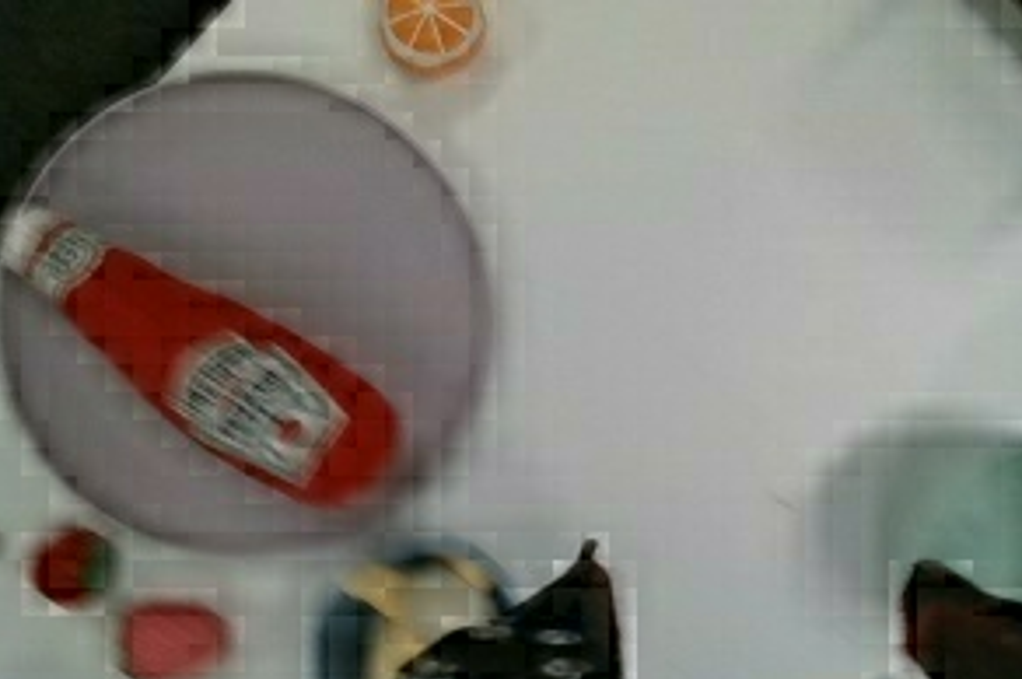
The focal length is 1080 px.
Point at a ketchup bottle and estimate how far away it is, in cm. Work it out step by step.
Position in the image: (253, 393)
Edges: (161, 406), (225, 298)
Span in the image = √((225 − 161)² + (406 − 298)²) = 126 px
True span ≈ 6.1 cm
Depth = focal length × true span ÷ span in the image = 1080 × 6.1 ÷ 126 = 52.3 cm
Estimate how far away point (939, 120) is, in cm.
58.4
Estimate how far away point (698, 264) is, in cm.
58.3
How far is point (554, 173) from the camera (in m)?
0.584
